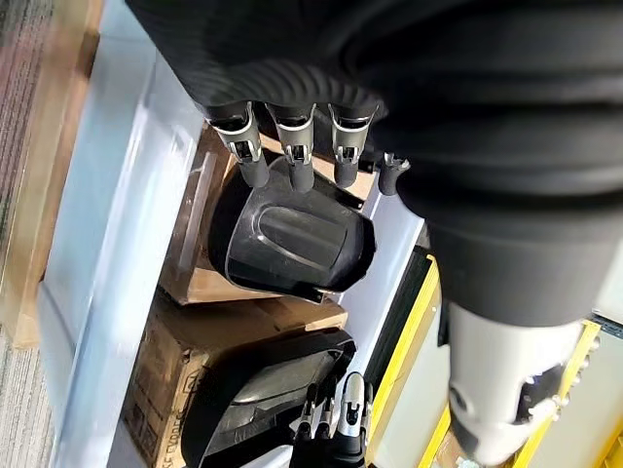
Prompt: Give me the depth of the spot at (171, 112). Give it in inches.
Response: 6.8 inches

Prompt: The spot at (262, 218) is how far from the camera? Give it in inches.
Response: 13.9 inches

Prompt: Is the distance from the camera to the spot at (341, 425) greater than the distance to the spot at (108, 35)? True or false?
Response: false

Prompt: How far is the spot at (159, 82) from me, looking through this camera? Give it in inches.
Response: 6.5 inches

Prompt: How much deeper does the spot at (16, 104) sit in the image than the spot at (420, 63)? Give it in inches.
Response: 17.2 inches

